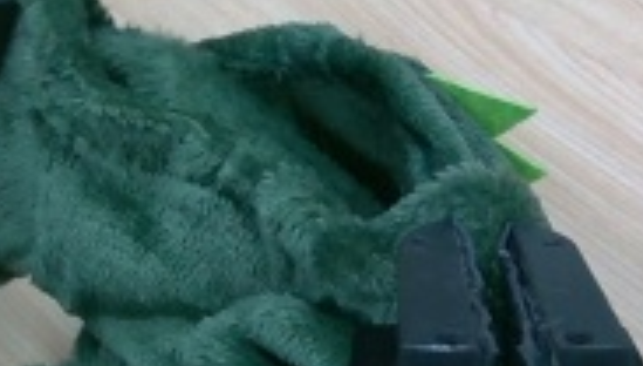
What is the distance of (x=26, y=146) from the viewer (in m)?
0.16

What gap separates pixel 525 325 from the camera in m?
0.09

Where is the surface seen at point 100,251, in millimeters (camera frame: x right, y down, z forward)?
(-38, 12, 139)

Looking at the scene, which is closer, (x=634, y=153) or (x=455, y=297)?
(x=455, y=297)

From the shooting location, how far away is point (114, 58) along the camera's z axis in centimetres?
16.5

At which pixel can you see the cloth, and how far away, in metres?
(180,216), 0.130 metres

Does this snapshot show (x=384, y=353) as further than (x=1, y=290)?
No

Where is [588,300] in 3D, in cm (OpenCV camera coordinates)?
(3.0, 1.3, 8.2)

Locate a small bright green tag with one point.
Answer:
[486,110]

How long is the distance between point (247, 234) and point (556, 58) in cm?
19.3

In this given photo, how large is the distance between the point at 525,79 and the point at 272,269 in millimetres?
184

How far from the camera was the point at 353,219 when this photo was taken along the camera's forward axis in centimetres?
10.9

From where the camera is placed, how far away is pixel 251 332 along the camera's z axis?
0.11 metres

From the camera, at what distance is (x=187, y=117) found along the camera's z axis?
0.461ft

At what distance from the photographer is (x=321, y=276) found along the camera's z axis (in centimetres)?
10.5

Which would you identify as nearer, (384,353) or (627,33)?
(384,353)

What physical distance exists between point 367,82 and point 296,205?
0.04 meters

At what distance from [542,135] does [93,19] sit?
14.9 centimetres

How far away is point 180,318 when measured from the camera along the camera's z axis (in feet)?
0.42
